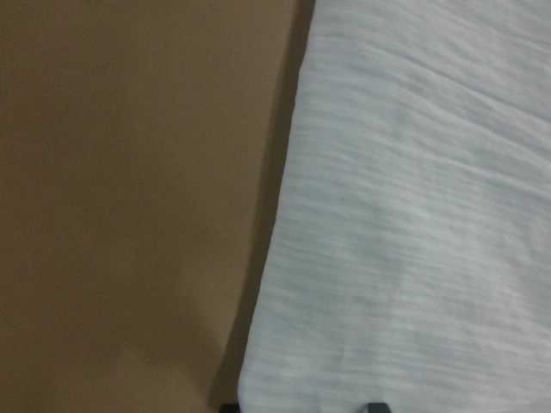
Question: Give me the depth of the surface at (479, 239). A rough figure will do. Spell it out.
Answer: sixteen centimetres

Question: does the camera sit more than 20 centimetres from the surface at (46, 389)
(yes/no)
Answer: no

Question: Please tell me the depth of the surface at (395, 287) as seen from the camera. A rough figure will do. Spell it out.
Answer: sixteen centimetres

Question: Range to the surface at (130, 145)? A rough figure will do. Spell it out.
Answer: fourteen centimetres

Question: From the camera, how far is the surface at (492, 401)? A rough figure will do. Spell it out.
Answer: seventeen centimetres

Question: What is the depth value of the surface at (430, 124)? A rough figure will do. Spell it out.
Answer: fifteen centimetres

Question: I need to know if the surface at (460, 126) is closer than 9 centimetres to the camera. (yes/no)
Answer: no

